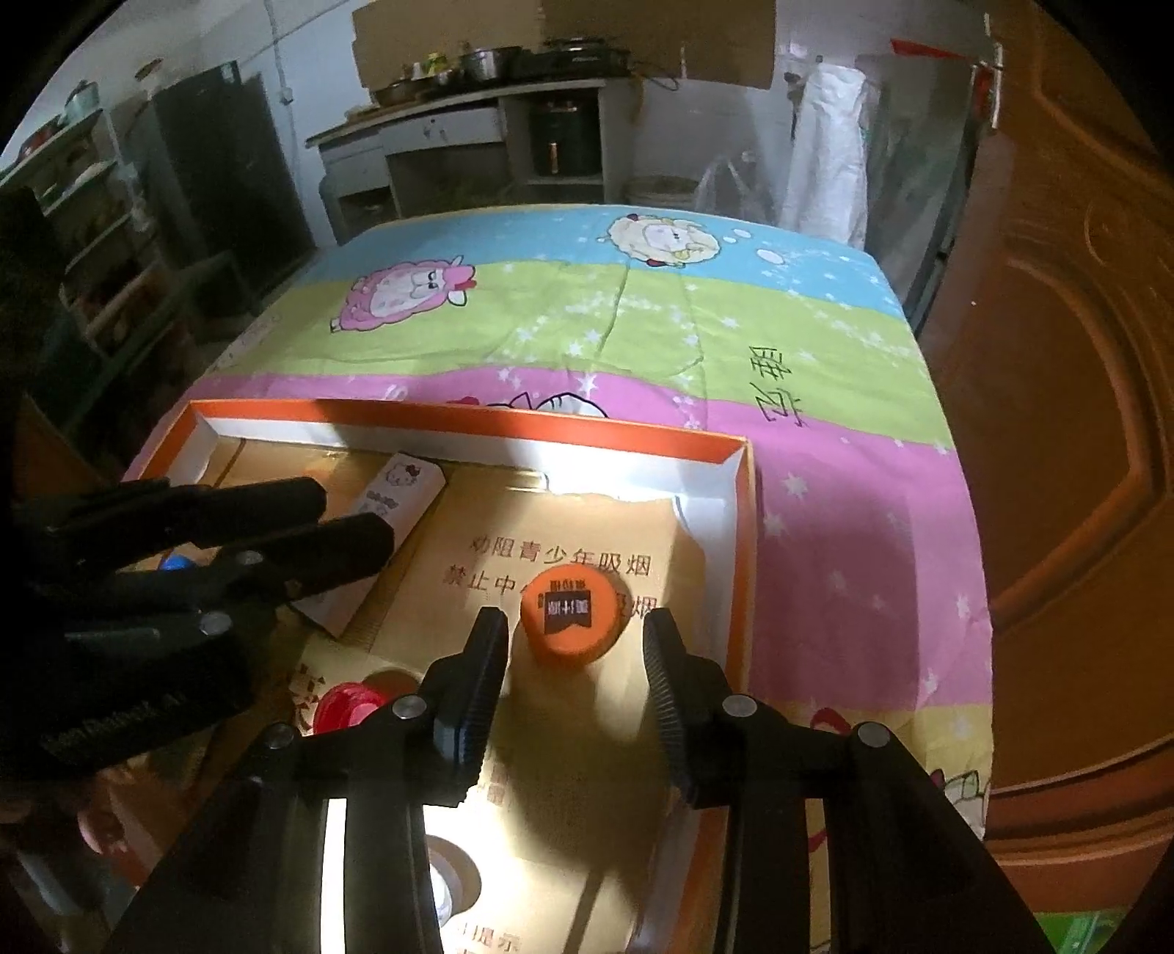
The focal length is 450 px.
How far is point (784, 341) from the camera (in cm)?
22.3
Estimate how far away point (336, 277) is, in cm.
33.6
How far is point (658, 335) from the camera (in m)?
0.229
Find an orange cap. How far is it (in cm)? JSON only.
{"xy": [572, 621], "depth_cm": 12.6}
